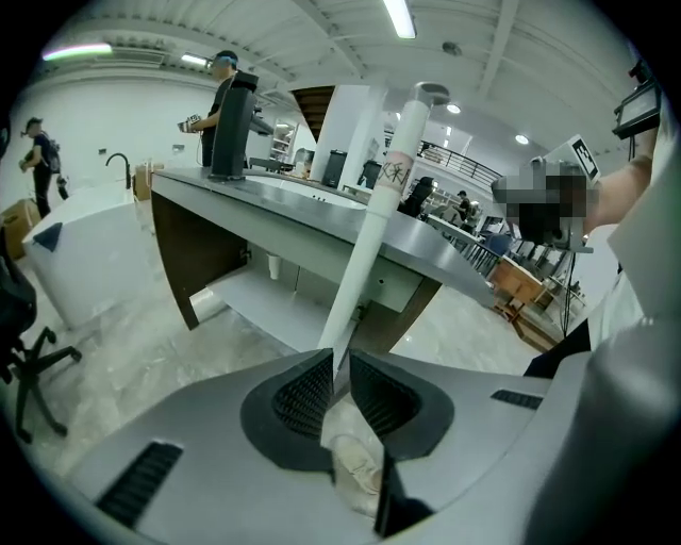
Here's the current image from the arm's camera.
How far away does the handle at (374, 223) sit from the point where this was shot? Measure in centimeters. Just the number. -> 11.4
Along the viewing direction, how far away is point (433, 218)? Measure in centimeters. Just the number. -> 185.2
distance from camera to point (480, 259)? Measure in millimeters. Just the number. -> 2378
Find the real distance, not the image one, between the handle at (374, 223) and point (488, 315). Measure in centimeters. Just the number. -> 258.6
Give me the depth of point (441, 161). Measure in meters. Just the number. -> 4.873
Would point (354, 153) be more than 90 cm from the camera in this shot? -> Yes.
